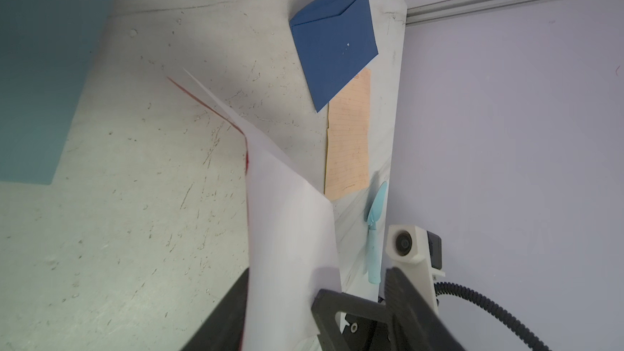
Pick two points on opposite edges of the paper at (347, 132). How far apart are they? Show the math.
Physical size ≈ 17.7 cm
Edges: (346, 194), (348, 84)
Apparent size = sqrt((348 - 346)^2 + (194 - 84)^2) = 110 px
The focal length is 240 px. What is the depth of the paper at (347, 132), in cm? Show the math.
Distance = focal length * physical size / apparent size = 240 * 17.7 / 110 = 38.6 cm
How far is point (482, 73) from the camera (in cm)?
55.8
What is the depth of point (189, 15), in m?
0.190
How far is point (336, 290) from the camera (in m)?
0.177
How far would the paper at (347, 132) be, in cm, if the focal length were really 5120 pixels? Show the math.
Distance = focal length * physical size / apparent size = 5120 * 17.7 / 110 = 823.9 cm
